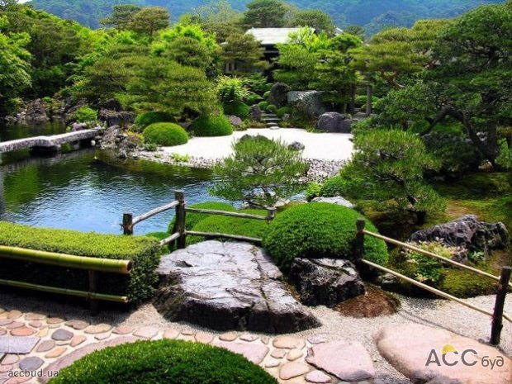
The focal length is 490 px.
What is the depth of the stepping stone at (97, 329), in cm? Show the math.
Edge pixels: (83, 331), (111, 326)
Real span ≈ 34.0 cm
Span in pixels = √((111 - 83)² + (331 - 326)²) = 28 px
Depth = focal length × real span / span in pixels = 490 × 34.0 / 28 = 595.0 cm
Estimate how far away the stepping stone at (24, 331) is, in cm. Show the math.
Edge pixels: (10, 331), (36, 331)
Real span ≈ 31.7 cm
Span in pixels = 36 - 10 = 26 px
Depth = focal length × real span / span in pixels = 490 × 31.7 / 26 = 597.4 cm
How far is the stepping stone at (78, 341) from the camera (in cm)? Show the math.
Edge pixels: (70, 345), (85, 336)
Real span ≈ 20.4 cm
Span in pixels = √((85 - 70)² + (345 - 336)²) = 17 px
Depth = focal length × real span / span in pixels = 490 × 20.4 / 17 = 588.0 cm
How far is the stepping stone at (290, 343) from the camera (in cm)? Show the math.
Edge pixels: (272, 342), (305, 343)
Real span ≈ 38.1 cm
Span in pixels = √((305 - 272)² + (343 - 342)²) = 33 px
Depth = focal length × real span / span in pixels = 490 × 38.1 / 33 = 565.7 cm
